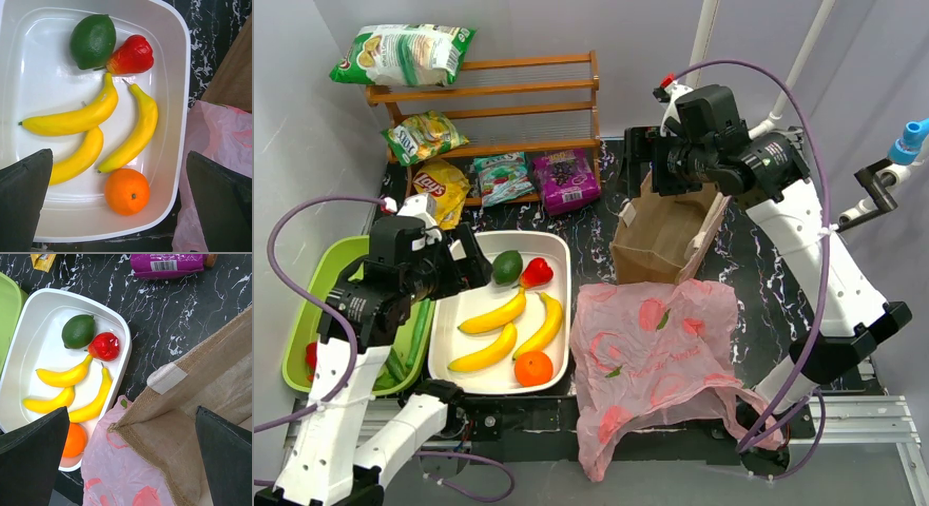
1. How far off is the brown burlap bag near <247, 359> from whoever took this picture?
The depth is 42.7 cm.
2. Left or right: where is the brown burlap bag near <247, 359> relative to the jaws?
For the brown burlap bag near <247, 359>, it's right.
